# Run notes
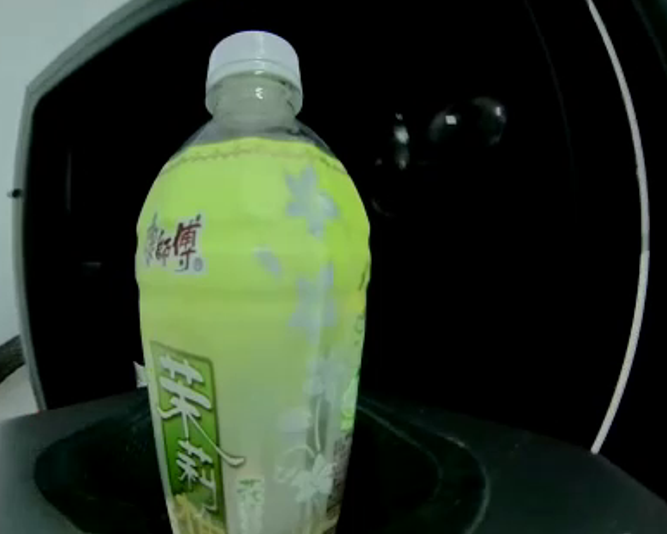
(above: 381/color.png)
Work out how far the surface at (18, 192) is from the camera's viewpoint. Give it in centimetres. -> 10.5 cm
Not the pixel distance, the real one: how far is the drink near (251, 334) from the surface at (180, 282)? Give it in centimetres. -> 1.8 cm
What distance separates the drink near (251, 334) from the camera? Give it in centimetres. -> 4.7 cm
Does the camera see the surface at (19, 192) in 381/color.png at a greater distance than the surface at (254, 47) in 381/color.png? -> yes
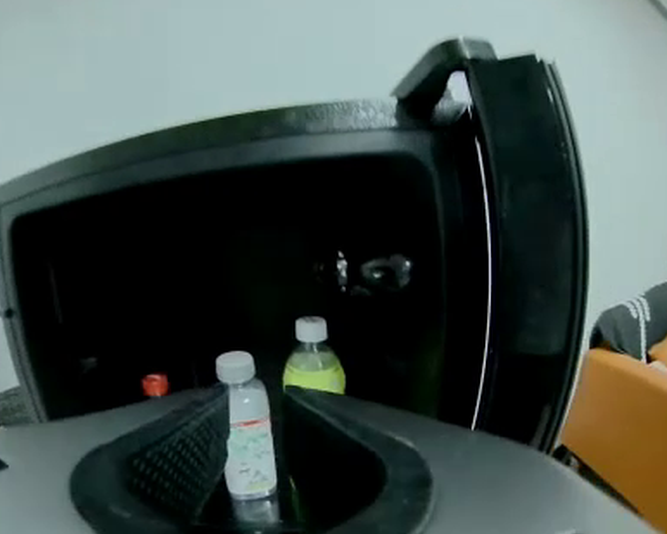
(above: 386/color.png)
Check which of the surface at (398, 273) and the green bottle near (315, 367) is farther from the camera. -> the green bottle near (315, 367)
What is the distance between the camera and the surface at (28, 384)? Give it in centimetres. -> 11.4 cm
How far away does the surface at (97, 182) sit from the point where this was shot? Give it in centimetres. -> 11.4 cm
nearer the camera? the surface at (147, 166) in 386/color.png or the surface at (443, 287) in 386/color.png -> the surface at (147, 166) in 386/color.png
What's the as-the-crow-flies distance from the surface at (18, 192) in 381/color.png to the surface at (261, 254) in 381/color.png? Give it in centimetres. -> 24.5 cm
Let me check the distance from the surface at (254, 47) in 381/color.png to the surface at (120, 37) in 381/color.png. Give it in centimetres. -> 11.9 cm
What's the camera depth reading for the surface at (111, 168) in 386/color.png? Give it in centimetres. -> 11.5 cm
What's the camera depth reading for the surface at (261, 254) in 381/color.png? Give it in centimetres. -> 4.7 cm
